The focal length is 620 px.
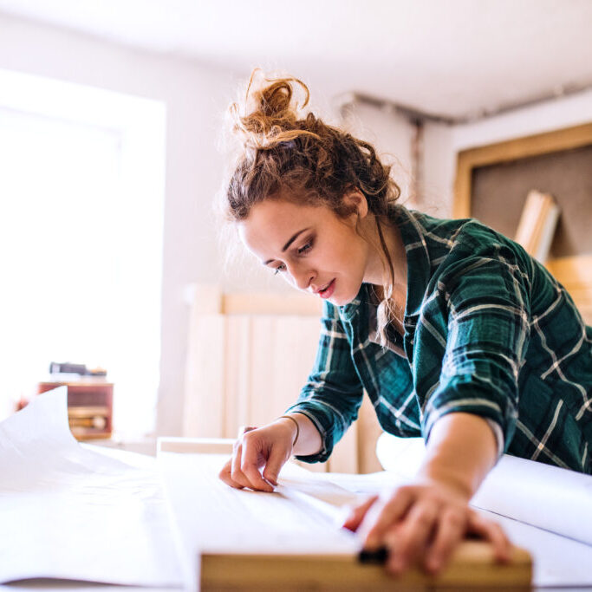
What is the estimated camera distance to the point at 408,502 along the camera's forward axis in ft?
1.33

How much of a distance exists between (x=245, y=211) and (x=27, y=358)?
1.78 m

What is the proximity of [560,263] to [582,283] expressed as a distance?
143 millimetres

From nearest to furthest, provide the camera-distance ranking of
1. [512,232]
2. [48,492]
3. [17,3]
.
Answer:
[48,492], [17,3], [512,232]

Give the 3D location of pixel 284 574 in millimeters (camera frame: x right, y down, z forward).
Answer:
(-7, 161, 361)

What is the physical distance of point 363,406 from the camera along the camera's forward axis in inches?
78.7

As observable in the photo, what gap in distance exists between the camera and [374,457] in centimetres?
198

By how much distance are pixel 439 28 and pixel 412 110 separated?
814 millimetres

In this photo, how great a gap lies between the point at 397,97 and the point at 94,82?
134 cm

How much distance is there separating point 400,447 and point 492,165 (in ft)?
7.14

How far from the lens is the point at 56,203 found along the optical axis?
2.49m

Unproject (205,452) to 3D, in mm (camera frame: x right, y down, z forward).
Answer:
(-163, 283, 1131)

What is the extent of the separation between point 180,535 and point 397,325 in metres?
0.63

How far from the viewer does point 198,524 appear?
1.63 ft

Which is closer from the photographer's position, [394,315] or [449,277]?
[449,277]

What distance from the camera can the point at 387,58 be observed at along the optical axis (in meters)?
2.43

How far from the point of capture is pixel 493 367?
23.0 inches

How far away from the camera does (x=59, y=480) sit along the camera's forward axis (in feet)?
2.99

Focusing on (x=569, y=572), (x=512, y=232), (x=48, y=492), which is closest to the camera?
(x=569, y=572)

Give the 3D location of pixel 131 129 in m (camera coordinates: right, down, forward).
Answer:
(-0.69, -0.70, 2.62)

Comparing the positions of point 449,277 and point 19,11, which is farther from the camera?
point 19,11

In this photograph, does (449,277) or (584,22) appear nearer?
(449,277)

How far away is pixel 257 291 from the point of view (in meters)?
2.57
